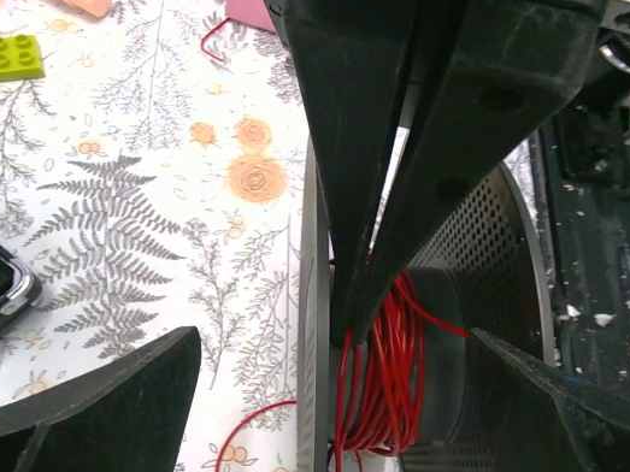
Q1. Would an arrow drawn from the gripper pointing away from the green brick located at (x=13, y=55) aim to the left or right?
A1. Right.

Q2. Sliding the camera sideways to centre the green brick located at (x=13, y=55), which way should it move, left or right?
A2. Left.

